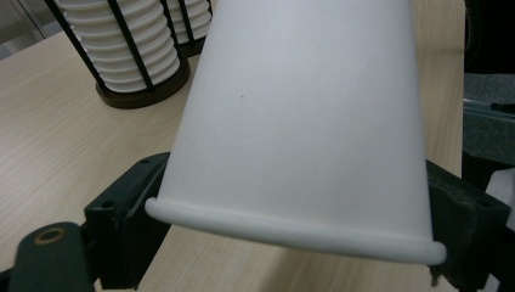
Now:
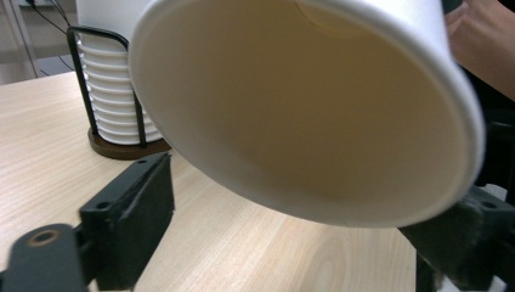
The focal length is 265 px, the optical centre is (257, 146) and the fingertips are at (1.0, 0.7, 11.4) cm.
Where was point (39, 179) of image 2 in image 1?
[63, 140]
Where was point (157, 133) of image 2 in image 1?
[163, 73]
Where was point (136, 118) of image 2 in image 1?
[135, 61]
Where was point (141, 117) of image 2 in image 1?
[140, 59]
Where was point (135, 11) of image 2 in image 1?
out of view
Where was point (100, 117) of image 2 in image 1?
[101, 68]
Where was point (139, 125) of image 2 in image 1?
[140, 69]
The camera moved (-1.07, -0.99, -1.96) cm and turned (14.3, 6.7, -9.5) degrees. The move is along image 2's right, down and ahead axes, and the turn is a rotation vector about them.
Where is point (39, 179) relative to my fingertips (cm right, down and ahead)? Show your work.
Same point in image 1: (63, 140)
Lens distortion: small
Corrected for the turn = (63, 140) rotated by (-14.3, -6.7, 9.5) degrees = (7, 171)
Parallax in x = 7 - 39 = -32 px
Pixels from centre = 7 - 257 = -250 px
Depth = (focal length × move right - pixels from centre × move ahead) / parallax = (265 × (-1.07) - (-250) × (-1.96)) / (-32) = (-283.55 - 490) / (-32) = -773.55 / (-32) = 24.2 cm
Right of the camera ≈ -20.2 cm
Down from the camera ≈ 3.1 cm
From the fingertips = (right, down, depth) - fingertips = (-20.2, 3.1, 24.2) - (1.0, 0.7, 11.4) = (-21.2, 2.4, 12.8) cm
Would closing now pinch that exact spot? no
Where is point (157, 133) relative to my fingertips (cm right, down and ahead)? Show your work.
Same point in image 1: (163, 73)
Lens distortion: small
Corrected for the turn = (163, 73) rotated by (-14.3, -6.7, 9.5) degrees = (140, 122)
Parallax in x = 140 - 157 = -17 px
Pixels from centre = 140 - 257 = -117 px
Depth = (focal length × move right - pixels from centre × move ahead) / parallax = (265 × (-1.07) - (-117) × (-1.96)) / (-17) = (-283.55 - 229.32) / (-17) = -512.87 / (-17) = 30.2 cm
Right of the camera = (x - centre x) × depth / focal length = (157 - 257) × 30.2 / 265 = -11.4 cm
Down from the camera = (y - centre y) × depth / focal length = (133 - 146) × 30.2 / 265 = -1.5 cm
From the fingertips = (right, down, depth) - fingertips = (-11.4, -1.5, 30.2) - (1.0, 0.7, 11.4) = (-12.4, -2.2, 18.8) cm
Would closing now pinch that exact spot? no
